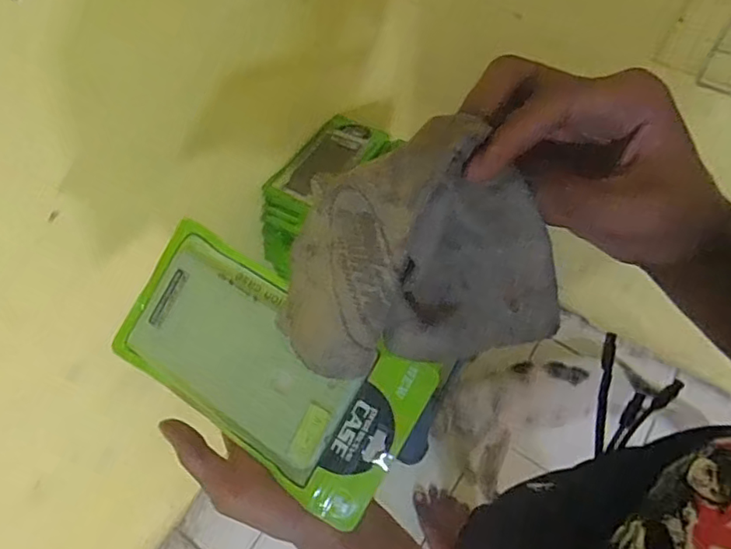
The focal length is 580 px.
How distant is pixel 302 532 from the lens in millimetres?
377

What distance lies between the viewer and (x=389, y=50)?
3.875ft

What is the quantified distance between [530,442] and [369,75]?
922 mm

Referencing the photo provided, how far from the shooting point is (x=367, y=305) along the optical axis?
10.79 inches

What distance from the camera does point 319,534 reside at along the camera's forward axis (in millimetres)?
379

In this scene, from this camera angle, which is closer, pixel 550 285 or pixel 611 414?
pixel 550 285

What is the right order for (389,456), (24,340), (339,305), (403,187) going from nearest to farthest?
(403,187)
(339,305)
(389,456)
(24,340)

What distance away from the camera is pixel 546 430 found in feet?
4.765

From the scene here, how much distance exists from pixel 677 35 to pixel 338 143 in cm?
51.7

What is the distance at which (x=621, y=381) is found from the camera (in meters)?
1.516

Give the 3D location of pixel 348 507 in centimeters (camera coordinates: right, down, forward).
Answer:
(-1.2, 14.2, 36.8)

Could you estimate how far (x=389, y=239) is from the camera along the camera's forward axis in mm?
253

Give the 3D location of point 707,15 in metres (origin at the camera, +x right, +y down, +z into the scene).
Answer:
(0.455, -0.350, 0.811)

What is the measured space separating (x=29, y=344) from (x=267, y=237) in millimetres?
421

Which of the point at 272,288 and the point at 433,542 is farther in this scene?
the point at 433,542

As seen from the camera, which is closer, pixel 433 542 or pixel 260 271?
pixel 260 271

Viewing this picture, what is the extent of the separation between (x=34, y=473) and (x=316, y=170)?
1.944 ft

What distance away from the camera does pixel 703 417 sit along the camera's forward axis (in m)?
1.464

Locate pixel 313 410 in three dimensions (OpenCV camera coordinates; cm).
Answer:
(-3.4, 8.4, 36.8)

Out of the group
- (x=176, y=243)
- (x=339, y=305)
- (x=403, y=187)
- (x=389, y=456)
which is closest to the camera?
(x=403, y=187)

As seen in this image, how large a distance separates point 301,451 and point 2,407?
48.0 cm

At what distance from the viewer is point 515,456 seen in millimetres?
1432

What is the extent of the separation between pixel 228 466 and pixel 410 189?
0.233 m
